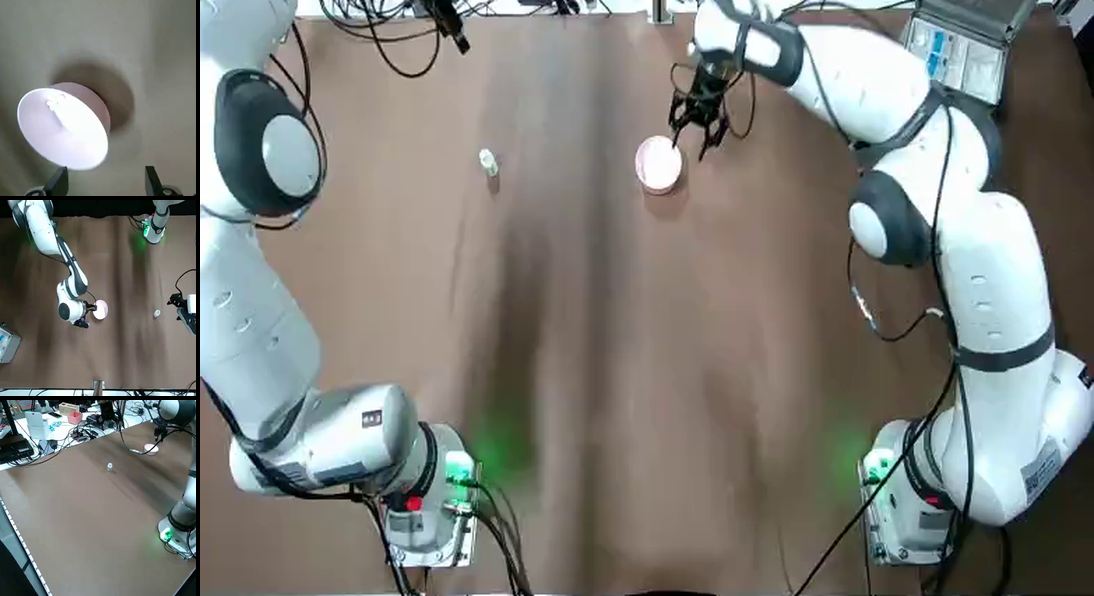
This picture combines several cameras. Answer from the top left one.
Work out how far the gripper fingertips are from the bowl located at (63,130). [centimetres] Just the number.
12.7
